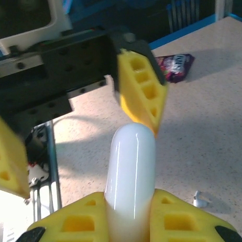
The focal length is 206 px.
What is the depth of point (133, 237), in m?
0.066
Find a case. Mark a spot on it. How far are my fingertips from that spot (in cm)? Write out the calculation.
Where the fingertips would meet: at (129, 204), depth ≈ 9.3 cm
Case: at (130, 173), depth ≈ 8.3 cm
Forward = object depth - fingertip depth = 8.3 - 9.3 = -1.0 cm
Right of the fingertips ≈ 0.1 cm
Down from the fingertips ≈ -1.6 cm
Distance = √(forward² + right² + down²) = √((-1.0)² + 0.1² + (-1.6)²) = 1.9 cm
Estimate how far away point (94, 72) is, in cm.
17.6
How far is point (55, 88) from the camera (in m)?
0.168
